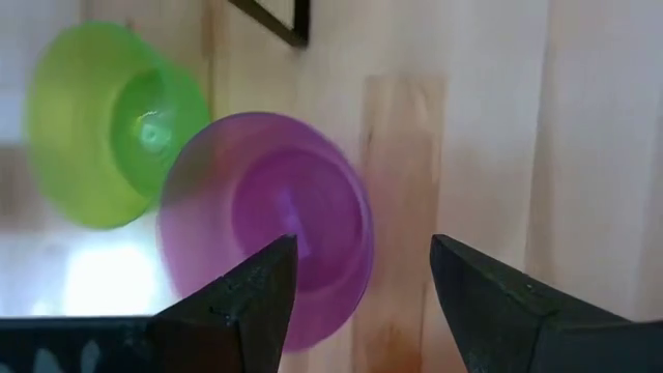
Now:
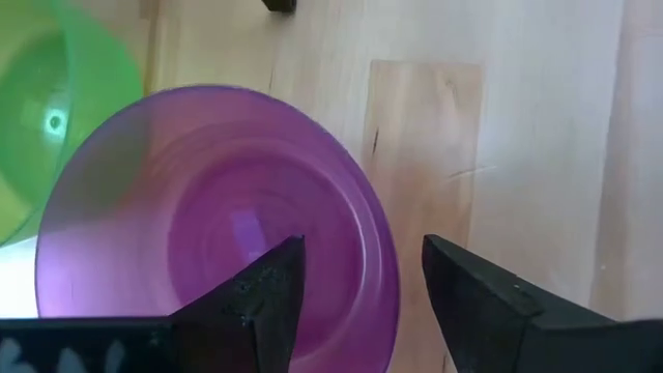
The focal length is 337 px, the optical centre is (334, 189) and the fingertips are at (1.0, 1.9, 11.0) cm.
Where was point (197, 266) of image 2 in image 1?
[252, 229]
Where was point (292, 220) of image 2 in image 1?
[313, 196]
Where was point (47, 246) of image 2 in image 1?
[163, 217]
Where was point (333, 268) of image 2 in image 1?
[342, 228]
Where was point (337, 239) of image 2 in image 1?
[344, 209]
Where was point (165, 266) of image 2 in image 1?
[232, 230]
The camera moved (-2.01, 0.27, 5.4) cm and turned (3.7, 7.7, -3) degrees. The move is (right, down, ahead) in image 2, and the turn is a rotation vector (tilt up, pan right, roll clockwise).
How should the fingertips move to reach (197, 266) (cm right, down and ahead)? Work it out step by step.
Same point in image 1: (252, 229)
Lens distortion: small
With the camera's turn undone = (252, 229) rotated by (-3.7, -7.7, 3) degrees = (198, 248)
Disparity in y = 248 - 266 = -18 px
Pixels from centre = 248 - 189 = 59 px
Depth = (focal length · move down - pixels from centre · move ahead) / disparity = (337 · 0.27 - 59 · 5.4) / (-18) = (90.99 - 318.6) / (-18) = -227.61 / (-18) = 12.6 cm
Right of the camera = (x - centre x) · depth / focal length = (197 - 334) · 12.6 / 337 = -5.1 cm
Down from the camera = (y - centre y) · depth / focal length = (266 - 189) · 12.6 / 337 = 2.9 cm
Offset = (right, down, depth) - fingertips = (-5.1, 2.9, 12.6) - (1.0, 1.9, 11.0) = (-6.1, 1.0, 1.6) cm
Is that point where the fingertips would close? no
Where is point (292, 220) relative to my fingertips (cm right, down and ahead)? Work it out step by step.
Same point in image 1: (313, 196)
Lens distortion: small
With the camera's turn undone = (313, 196) rotated by (-3.7, -7.7, 3) degrees = (266, 216)
Disparity in x = 266 - 292 = -26 px
Pixels from centre = 266 - 334 = -68 px
Depth = (focal length · move right - pixels from centre · move ahead) / disparity = (337 · (-2.01) - (-68) · 5.4) / (-26) = (-677.37 - (-367.2)) / (-26) = -310.17 / (-26) = 11.9 cm
Right of the camera = (x - centre x) · depth / focal length = (292 - 334) · 11.9 / 337 = -1.5 cm
Down from the camera = (y - centre y) · depth / focal length = (220 - 189) · 11.9 / 337 = 1.1 cm
Offset = (right, down, depth) - fingertips = (-1.5, 1.1, 11.9) - (1.0, 1.9, 11.0) = (-2.5, -0.8, 0.9) cm
Is that point where the fingertips would close? maybe
